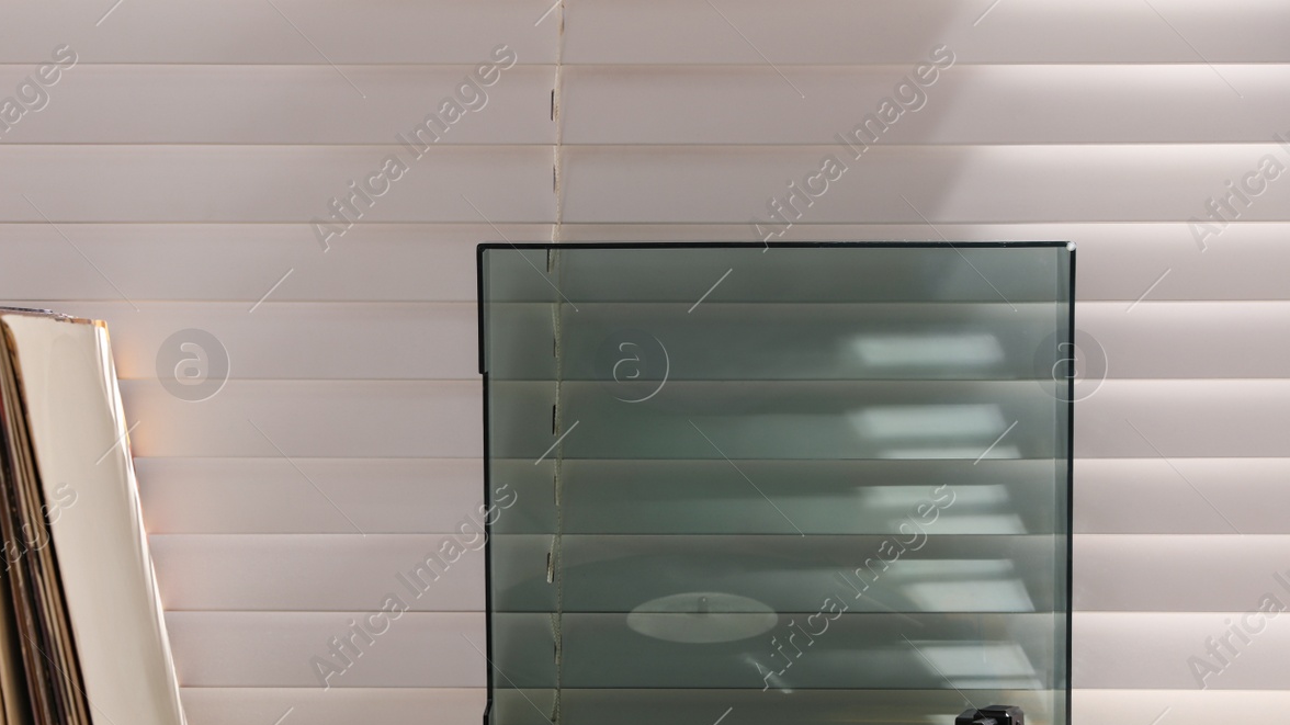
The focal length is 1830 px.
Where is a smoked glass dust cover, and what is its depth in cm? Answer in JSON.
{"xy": [774, 486], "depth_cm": 106.8}
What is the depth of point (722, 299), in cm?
106.3
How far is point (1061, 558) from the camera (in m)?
1.057
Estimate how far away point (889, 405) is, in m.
1.064
